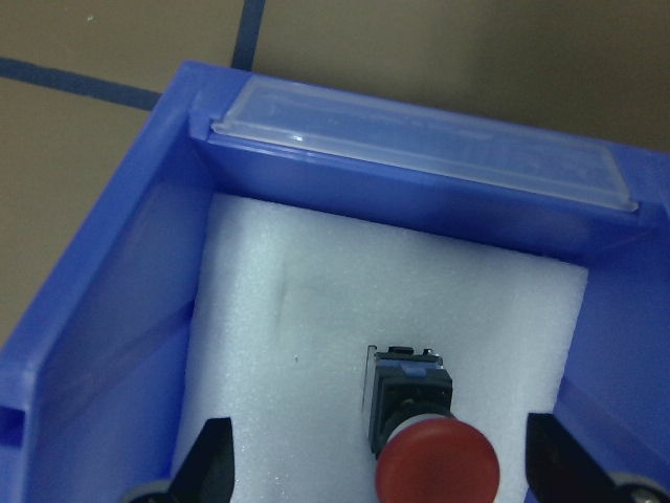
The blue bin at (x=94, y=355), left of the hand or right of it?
Left
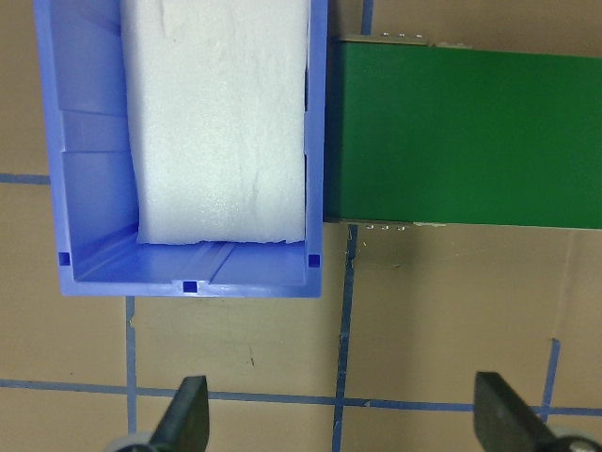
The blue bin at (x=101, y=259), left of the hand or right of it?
Left
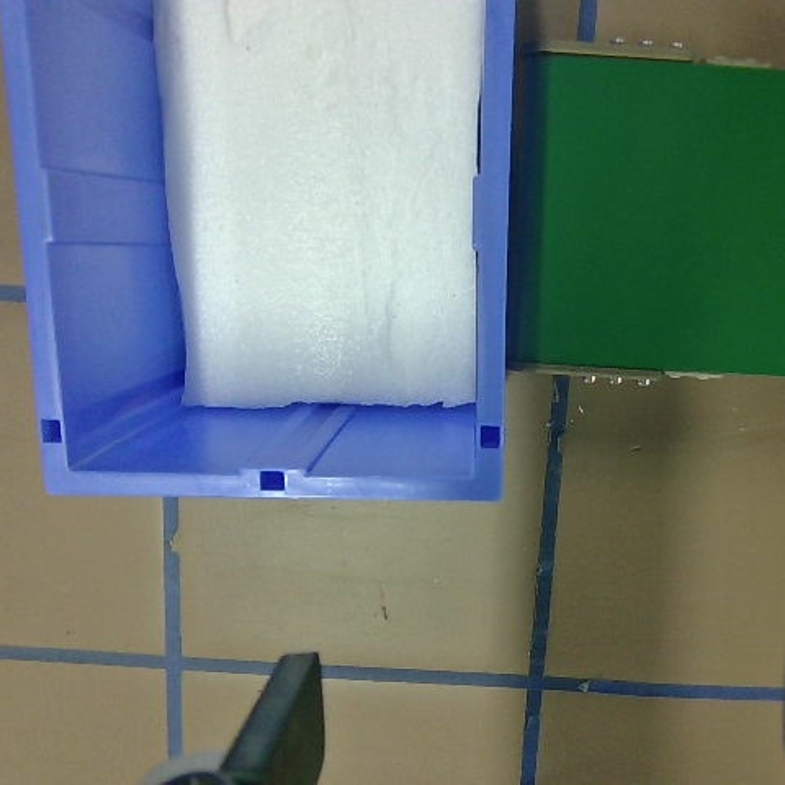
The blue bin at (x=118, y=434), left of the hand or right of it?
Left
